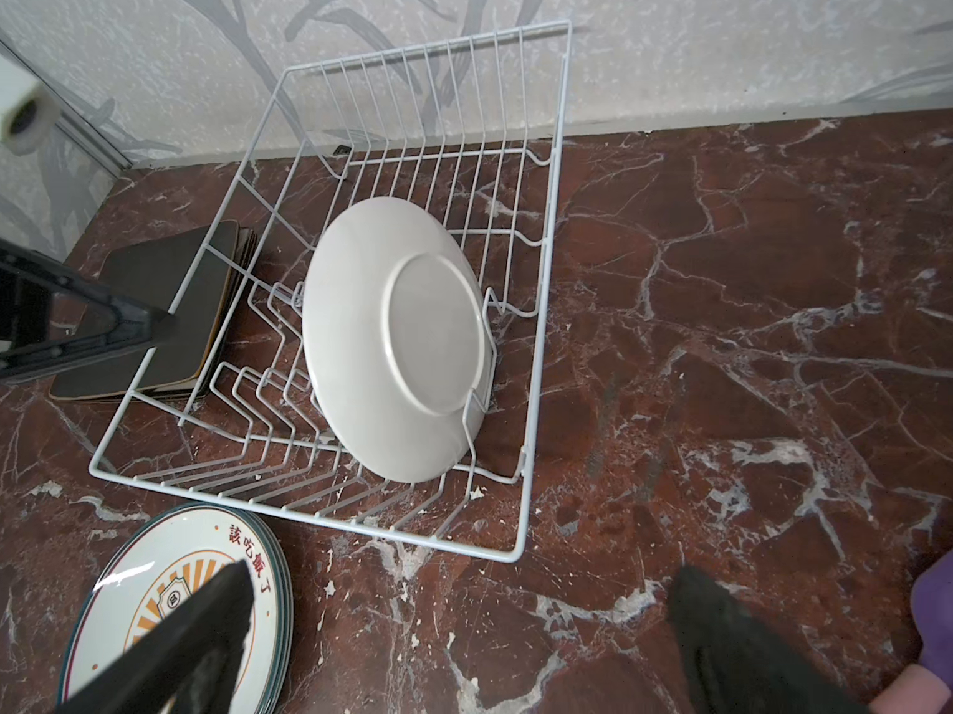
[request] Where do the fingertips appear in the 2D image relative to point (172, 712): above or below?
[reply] above
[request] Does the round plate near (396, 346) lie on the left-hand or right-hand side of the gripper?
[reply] left
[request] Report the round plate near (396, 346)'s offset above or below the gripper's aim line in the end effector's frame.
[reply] 38 millimeters down
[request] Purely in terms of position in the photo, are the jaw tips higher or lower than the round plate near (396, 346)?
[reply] lower
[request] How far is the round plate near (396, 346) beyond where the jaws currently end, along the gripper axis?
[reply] 182 millimeters
